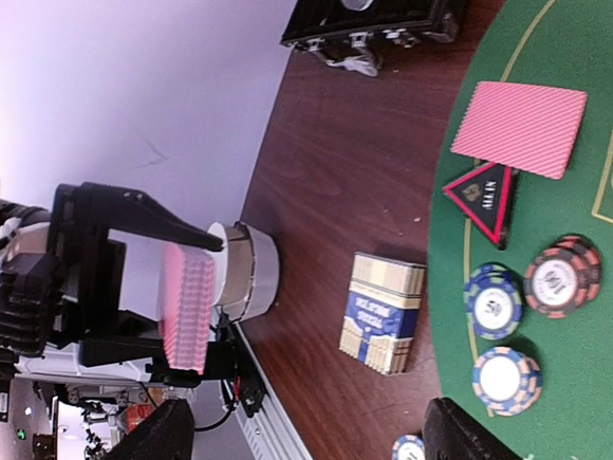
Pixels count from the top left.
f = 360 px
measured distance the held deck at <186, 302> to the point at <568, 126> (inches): 9.4
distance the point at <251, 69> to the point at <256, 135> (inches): 4.7
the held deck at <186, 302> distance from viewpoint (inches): 6.6
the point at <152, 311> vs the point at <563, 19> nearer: point at <563, 19>
